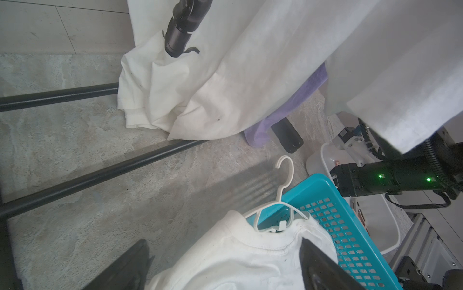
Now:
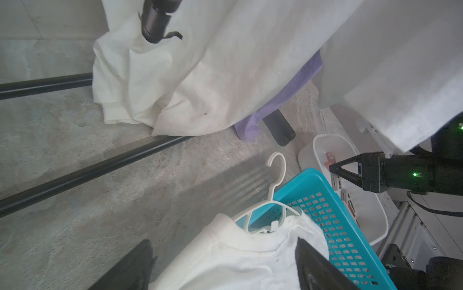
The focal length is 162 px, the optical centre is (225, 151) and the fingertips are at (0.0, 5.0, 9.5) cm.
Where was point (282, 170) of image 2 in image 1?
[290, 173]
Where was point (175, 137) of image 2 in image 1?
[189, 141]
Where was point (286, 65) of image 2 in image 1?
[294, 76]
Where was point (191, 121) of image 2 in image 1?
[205, 126]
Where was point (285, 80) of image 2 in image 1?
[292, 89]
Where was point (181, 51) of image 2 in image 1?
[198, 64]
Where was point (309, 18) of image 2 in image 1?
[314, 35]
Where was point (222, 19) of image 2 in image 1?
[236, 36]
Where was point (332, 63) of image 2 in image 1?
[337, 73]
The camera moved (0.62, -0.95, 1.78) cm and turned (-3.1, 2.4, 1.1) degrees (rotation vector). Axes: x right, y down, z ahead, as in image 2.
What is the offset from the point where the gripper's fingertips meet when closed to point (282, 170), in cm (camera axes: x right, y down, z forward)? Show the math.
In image 1: (290, 173)
Lens distortion: small
Without the rotation = (290, 173) rotated by (3.1, -2.4, -1.1) degrees = (282, 163)
Shift in y = 163 − 170 = -7 px, too small to triangulate
Depth ≈ 23.1 cm
Right of the camera ≈ 8.2 cm
Down from the camera ≈ 2.5 cm
From the fingertips = (right, down, depth) − fingertips = (8.2, 2.5, 23.1) − (0.0, 5.0, 9.5) = (8.2, -2.5, 13.6) cm
Between the fingers? no
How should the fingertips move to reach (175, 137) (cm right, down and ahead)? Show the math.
In image 1: (189, 141)
Lens distortion: small
Without the rotation = (189, 141) rotated by (3.1, -2.4, -1.1) degrees = (181, 133)
Shift in x = 181 − 175 = 6 px, too small to triangulate
Depth ≈ 30.7 cm
Right of the camera = (x − centre x) × depth ÷ focal length = (175 − 225) × 30.7 ÷ 162 = -9.5 cm
Down from the camera = (y − centre y) × depth ÷ focal length = (137 − 151) × 30.7 ÷ 162 = -2.7 cm
From the fingertips = (right, down, depth) − fingertips = (-9.5, -2.7, 30.7) − (0.0, 5.0, 9.5) = (-9.5, -7.7, 21.2) cm
Between the fingers? no
